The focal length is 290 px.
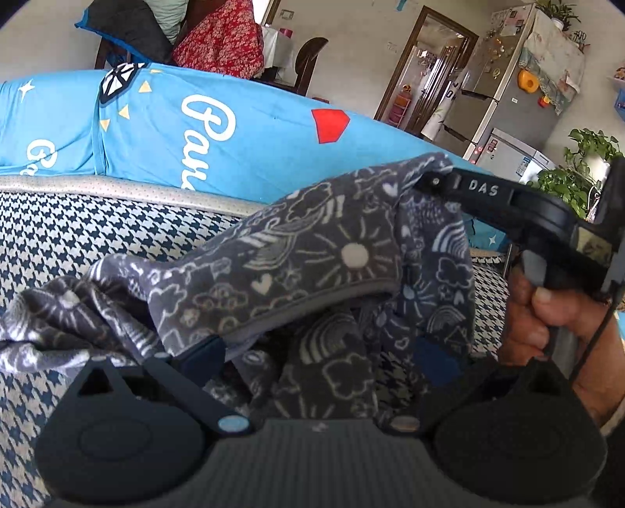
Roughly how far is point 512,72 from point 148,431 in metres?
2.19

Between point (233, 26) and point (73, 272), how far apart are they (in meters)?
1.20

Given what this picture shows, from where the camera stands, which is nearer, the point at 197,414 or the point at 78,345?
the point at 197,414

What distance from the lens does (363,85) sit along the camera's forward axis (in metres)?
3.23

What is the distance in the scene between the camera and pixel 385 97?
3311 mm

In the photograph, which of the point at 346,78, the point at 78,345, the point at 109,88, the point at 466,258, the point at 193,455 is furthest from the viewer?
the point at 346,78

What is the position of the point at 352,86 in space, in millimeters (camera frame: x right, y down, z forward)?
(434, -2391, 3248)

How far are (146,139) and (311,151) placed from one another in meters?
0.24

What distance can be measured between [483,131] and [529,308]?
1.93m

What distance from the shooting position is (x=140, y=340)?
16.6 cm

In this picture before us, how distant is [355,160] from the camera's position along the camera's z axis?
41.8 centimetres

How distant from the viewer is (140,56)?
2.789ft

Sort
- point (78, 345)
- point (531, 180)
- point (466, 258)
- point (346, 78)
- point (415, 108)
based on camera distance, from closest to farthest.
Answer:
point (78, 345)
point (466, 258)
point (531, 180)
point (346, 78)
point (415, 108)

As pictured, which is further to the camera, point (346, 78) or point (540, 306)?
point (346, 78)

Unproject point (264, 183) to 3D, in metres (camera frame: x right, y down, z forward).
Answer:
(-0.078, -0.124, 0.401)

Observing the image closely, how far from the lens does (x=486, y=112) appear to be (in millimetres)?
1467

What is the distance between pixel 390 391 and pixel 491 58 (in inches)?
90.82

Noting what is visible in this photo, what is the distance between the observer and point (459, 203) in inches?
6.91

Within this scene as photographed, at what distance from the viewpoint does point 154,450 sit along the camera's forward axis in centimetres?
4.4

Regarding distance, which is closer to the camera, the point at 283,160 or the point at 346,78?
the point at 283,160

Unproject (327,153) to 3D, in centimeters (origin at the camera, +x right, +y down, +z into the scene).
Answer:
(1.2, -17.0, 40.4)

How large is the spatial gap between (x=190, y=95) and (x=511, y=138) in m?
1.74

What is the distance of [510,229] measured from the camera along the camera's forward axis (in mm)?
152
